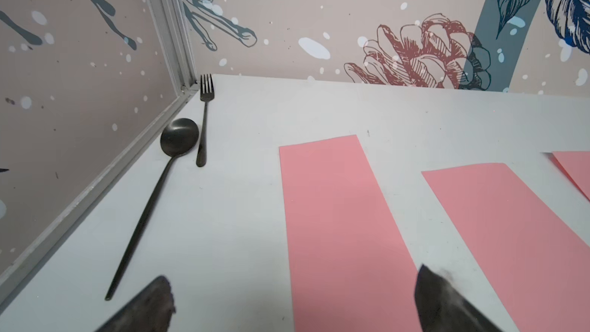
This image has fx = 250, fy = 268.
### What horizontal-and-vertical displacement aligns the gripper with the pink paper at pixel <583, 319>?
right: 21.3 cm; down: 10.6 cm

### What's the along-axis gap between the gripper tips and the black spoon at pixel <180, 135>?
about 23.8 cm

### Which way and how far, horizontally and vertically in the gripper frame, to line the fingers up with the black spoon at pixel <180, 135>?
left: 15.0 cm; down: 5.6 cm

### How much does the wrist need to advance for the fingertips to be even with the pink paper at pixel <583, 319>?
about 4.8 cm

